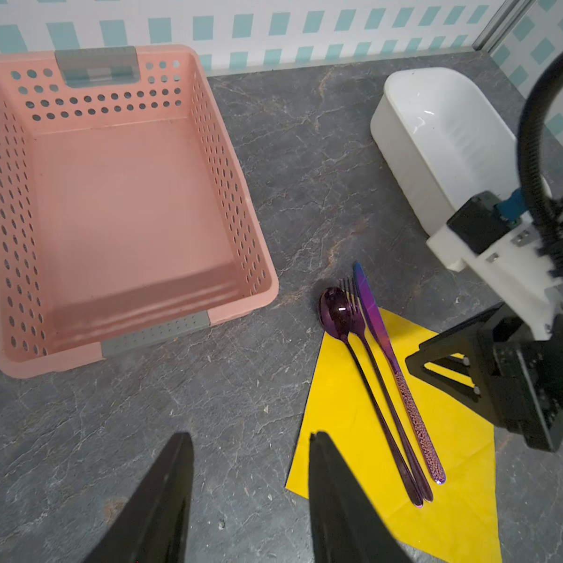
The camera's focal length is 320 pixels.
Operator: For the quickest grab of the pink perforated basket seen at x=129, y=256, should the gripper parked at the left or right edge of the picture be used?
A: right
B: left
Robot: B
Operator: Suppose a half-photo thumbnail must include the part of the pink perforated basket seen at x=129, y=256. Which half, right or left, should it show?
A: left
B: right
Robot: A
Operator: Suppose a toy car drives from the yellow paper napkin seen at x=451, y=528 straight to the photo's left side. Does it have to cross the middle of the photo?
A: no
B: yes
Robot: B
